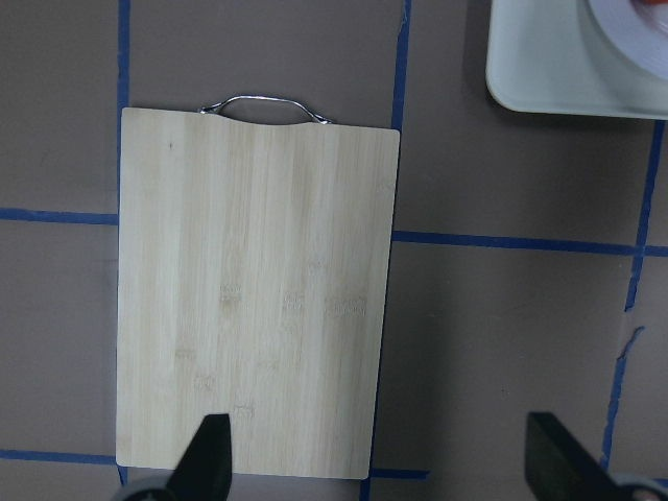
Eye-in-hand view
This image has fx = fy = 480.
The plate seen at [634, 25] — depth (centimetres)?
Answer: 42.1 cm
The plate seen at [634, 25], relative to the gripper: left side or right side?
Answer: right
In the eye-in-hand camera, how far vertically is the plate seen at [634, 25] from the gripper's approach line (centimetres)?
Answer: up: 22.5 cm
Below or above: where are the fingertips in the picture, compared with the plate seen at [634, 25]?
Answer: below
